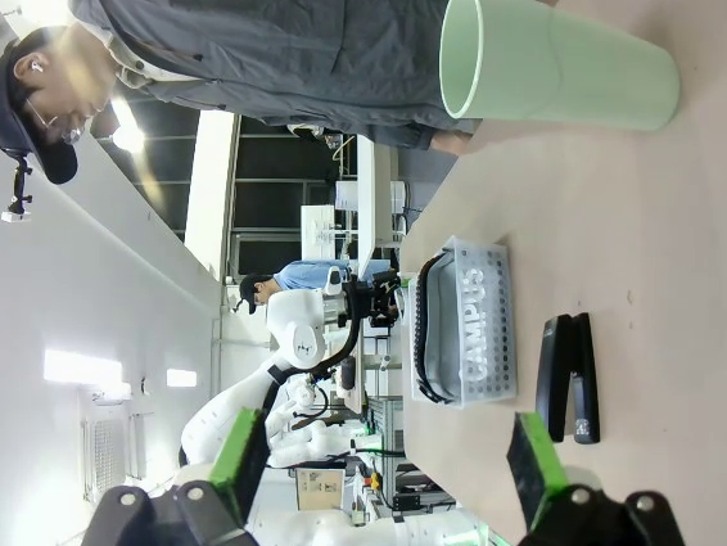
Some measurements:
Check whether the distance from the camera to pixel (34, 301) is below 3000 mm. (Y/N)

Y

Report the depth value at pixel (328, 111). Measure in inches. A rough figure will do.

I'd estimate 29 in.

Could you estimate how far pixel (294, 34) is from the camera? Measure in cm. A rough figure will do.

Pixel (294, 34) sits about 60 cm away.

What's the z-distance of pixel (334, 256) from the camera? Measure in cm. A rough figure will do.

That's 468 cm.

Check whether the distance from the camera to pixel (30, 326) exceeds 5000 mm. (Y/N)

N

